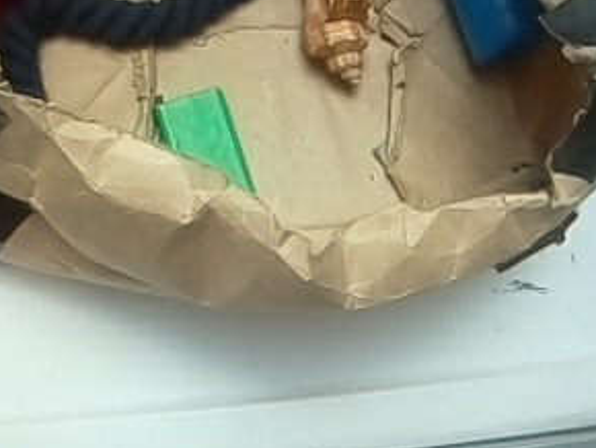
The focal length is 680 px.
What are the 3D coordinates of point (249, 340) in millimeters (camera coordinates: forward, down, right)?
(287, 49, -20)

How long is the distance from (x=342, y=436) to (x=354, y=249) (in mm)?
128

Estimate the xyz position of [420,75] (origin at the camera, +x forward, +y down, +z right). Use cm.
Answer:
(31.6, -6.6, 5.4)

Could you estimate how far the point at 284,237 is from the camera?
0.587 feet

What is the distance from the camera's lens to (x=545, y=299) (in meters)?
0.30

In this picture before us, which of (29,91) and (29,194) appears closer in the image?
(29,194)

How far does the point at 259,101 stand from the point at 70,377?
14.6 centimetres

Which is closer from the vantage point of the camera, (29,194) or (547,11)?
(29,194)

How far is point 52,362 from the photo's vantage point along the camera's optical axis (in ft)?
0.90

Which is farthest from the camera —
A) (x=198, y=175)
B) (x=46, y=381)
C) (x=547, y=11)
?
(x=46, y=381)

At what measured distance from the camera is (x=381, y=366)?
0.957ft

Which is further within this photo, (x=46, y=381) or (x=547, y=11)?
(x=46, y=381)

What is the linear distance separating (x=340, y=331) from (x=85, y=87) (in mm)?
154

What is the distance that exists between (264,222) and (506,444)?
180 mm

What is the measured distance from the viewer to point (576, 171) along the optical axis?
19.8 cm

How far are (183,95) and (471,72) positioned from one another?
12.8cm

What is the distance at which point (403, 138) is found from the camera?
0.31 m

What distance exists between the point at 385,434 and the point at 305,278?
0.13m

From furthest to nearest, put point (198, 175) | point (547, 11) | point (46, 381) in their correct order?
point (46, 381) > point (547, 11) > point (198, 175)

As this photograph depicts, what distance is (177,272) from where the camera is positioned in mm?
188

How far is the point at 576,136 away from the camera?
0.20 metres

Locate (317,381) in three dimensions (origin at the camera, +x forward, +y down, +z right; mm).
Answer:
(287, 66, 9)

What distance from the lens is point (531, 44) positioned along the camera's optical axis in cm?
29.5
